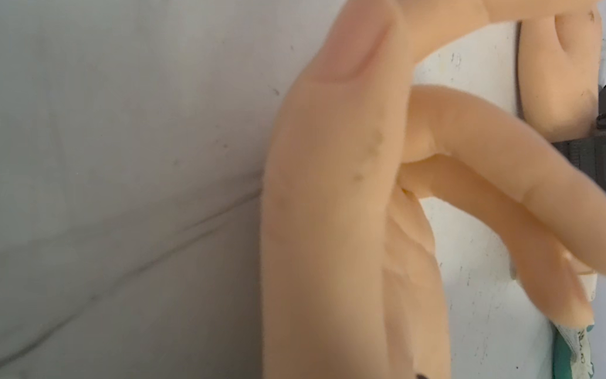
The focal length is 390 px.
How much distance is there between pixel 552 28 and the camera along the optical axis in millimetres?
212

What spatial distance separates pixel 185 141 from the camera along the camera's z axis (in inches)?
3.34

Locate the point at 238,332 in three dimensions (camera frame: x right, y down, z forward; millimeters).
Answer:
(-15, 33, 101)

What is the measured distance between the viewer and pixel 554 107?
220 mm

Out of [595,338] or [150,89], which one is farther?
[595,338]

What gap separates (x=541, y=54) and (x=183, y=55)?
216 mm

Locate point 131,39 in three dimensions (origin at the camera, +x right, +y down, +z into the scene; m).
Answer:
(-0.031, -0.026, 0.076)

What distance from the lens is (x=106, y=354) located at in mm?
80

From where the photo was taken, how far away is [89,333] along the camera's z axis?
0.255 feet

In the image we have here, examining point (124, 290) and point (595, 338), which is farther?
point (595, 338)

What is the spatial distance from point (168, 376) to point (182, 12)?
7.0 cm

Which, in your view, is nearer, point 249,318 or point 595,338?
point 249,318

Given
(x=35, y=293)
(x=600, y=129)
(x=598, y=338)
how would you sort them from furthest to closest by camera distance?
1. (x=598, y=338)
2. (x=600, y=129)
3. (x=35, y=293)

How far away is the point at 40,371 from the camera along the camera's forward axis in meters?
0.073

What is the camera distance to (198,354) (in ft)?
0.306

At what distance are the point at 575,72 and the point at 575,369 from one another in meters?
0.327

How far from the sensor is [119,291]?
0.080 metres

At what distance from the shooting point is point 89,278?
0.076 m

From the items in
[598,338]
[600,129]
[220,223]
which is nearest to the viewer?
[220,223]

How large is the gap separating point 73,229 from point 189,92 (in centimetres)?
3.1

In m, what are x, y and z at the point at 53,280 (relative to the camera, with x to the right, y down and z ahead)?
(-0.041, 0.014, 0.073)

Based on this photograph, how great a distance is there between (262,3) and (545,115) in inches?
8.09
